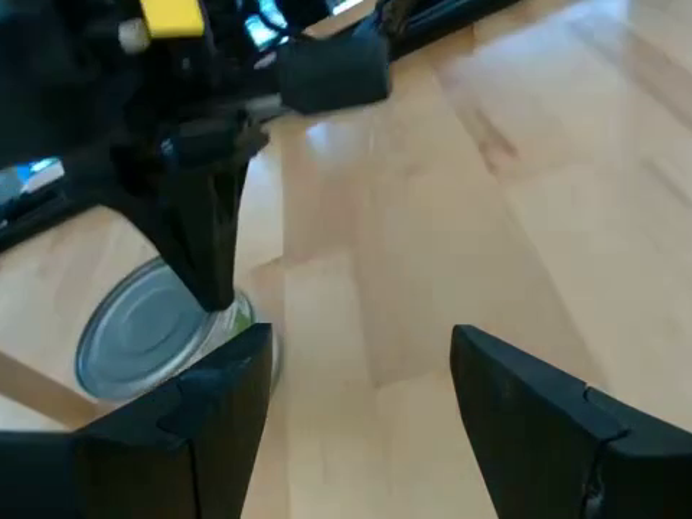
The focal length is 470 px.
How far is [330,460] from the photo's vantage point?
20.6 centimetres

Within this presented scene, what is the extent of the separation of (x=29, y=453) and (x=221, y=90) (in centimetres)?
14.9

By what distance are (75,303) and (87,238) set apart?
0.093 m

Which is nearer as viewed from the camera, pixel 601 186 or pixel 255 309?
pixel 601 186

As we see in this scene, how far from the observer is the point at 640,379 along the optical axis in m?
0.180

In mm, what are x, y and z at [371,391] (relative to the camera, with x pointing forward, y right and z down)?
(221, 12, 62)

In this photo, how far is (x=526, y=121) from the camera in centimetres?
29.8

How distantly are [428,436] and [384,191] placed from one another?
6.50 inches

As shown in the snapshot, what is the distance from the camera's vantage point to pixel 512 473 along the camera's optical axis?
8.1 centimetres

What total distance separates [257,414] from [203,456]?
0.091 ft

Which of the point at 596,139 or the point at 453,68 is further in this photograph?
the point at 453,68

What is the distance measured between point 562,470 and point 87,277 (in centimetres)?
42.2

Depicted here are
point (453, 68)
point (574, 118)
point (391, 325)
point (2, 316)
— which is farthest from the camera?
point (2, 316)

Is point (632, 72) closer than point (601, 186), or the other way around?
point (601, 186)

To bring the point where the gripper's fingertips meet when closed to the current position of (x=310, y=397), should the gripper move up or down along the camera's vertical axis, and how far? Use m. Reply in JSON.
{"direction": "down", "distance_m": 0.048}

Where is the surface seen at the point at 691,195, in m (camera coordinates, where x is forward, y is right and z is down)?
(0.220, 0.158, -0.029)

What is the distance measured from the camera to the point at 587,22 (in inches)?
13.39

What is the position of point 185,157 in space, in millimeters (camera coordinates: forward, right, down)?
(163, -57, -36)

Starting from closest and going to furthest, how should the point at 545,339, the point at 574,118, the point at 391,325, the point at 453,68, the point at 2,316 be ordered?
the point at 545,339 → the point at 391,325 → the point at 574,118 → the point at 453,68 → the point at 2,316

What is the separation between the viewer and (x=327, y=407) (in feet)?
0.735

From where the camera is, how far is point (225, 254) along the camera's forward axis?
193 millimetres

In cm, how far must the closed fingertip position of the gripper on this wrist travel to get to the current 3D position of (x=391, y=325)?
13.2

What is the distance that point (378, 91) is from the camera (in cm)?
14.0

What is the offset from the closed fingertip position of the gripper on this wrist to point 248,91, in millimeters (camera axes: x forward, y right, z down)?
(48, -38, -78)

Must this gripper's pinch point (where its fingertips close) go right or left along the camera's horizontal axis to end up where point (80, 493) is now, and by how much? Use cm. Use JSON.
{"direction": "left", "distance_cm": 2.5}

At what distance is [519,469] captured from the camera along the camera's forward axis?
7.8 cm

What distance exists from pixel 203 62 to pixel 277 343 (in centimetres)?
15.6
